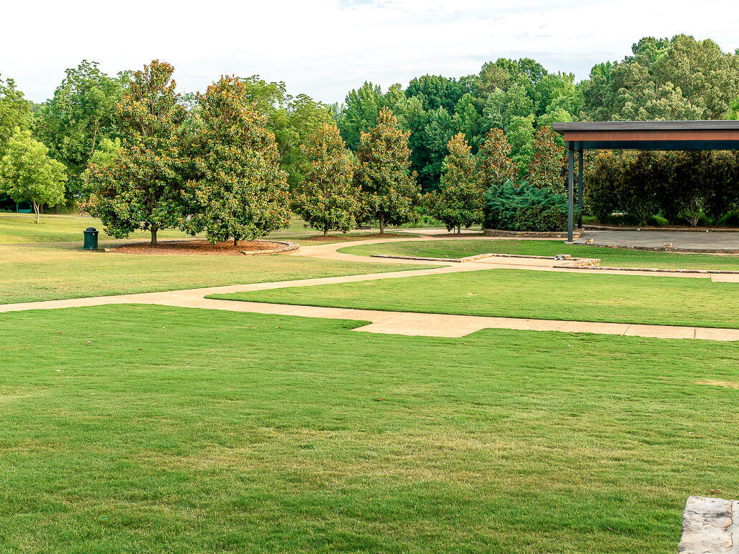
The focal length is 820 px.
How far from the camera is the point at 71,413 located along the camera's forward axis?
7.23m

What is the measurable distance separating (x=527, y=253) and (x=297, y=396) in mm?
21039

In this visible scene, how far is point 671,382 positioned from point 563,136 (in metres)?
21.7

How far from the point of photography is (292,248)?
30554 millimetres

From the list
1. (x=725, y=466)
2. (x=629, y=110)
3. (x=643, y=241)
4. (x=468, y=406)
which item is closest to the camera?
(x=725, y=466)

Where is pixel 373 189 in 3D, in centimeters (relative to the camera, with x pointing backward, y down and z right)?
(-3776, -407, 22)

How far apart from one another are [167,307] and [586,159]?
93.2 ft

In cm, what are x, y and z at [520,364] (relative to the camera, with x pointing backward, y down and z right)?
(-956, 103, 178)

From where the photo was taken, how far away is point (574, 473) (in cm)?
552

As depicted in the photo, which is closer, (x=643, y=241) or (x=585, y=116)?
(x=643, y=241)

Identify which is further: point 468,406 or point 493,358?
point 493,358

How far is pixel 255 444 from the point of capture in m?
6.30

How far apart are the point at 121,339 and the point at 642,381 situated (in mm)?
6814

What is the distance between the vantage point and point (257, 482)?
5.43 meters

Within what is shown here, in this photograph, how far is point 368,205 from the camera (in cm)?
3720

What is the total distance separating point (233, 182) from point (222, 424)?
2416 centimetres

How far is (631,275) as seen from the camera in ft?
68.7

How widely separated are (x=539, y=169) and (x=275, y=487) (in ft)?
115

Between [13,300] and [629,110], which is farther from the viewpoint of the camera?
[629,110]

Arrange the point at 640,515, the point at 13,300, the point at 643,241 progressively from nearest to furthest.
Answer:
the point at 640,515 → the point at 13,300 → the point at 643,241

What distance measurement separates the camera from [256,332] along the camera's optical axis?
11935mm

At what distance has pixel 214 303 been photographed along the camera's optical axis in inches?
606

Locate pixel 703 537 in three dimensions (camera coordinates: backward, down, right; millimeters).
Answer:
(-3550, 1144, 1473)
